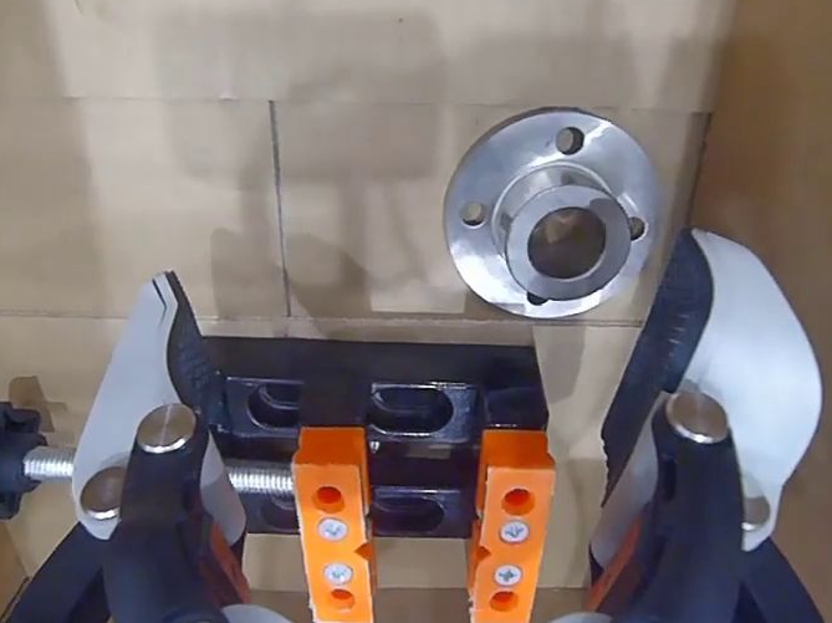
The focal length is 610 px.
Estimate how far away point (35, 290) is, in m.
0.170
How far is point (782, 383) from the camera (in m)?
0.086
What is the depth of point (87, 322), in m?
0.174
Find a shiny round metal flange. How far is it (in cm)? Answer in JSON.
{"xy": [555, 199], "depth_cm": 14.2}
